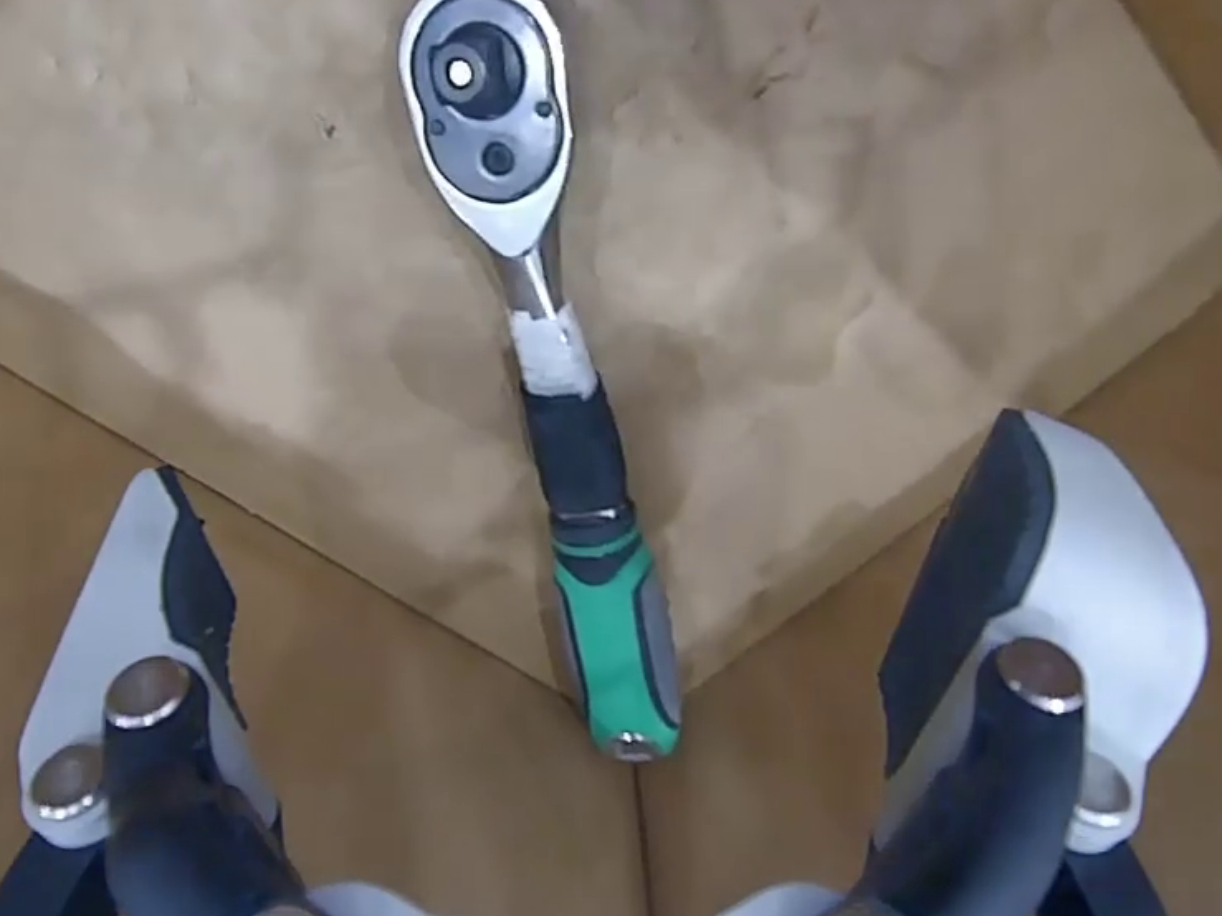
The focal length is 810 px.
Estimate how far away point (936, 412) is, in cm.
20.3
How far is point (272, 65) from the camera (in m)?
0.150
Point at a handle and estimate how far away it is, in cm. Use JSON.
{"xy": [615, 622], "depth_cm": 20.3}
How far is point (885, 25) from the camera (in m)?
0.154
